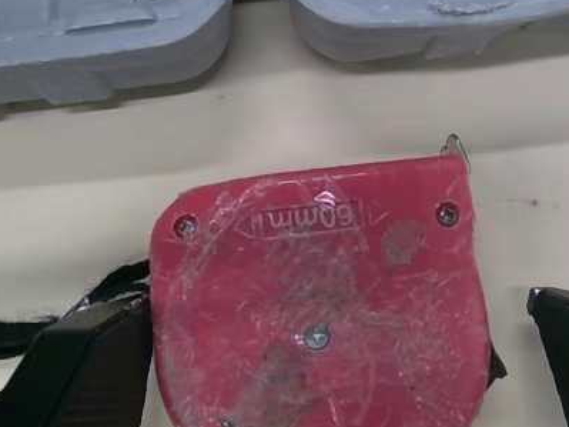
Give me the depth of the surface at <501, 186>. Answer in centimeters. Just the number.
11.0

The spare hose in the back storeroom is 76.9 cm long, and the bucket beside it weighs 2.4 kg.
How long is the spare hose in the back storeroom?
The spare hose is 76.9 cm long.

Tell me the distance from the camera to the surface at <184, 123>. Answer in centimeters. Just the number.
11.6

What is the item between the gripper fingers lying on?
On an off-white surface.

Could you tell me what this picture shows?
A scuffed red tape measure lies on an off-white surface between two black gripper fingers, with parts of two grey plastic objects at the top.

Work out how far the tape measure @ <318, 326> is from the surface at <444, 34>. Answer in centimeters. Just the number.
5.7

